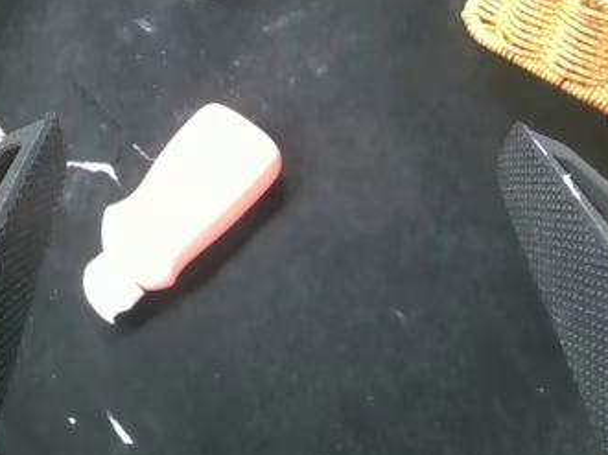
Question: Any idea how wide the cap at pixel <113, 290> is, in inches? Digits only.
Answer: 1.0

